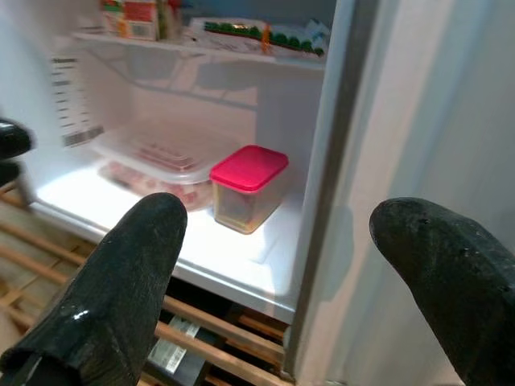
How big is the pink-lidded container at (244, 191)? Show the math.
Physical size ≈ 10.3 cm
Opposite edges: (233, 228), (258, 146)
Apparent size = √((258 − 233)² + (228 − 146)²) = 86 px
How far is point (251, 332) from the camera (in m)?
0.32
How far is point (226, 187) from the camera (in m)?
0.34
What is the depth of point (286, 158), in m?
0.38
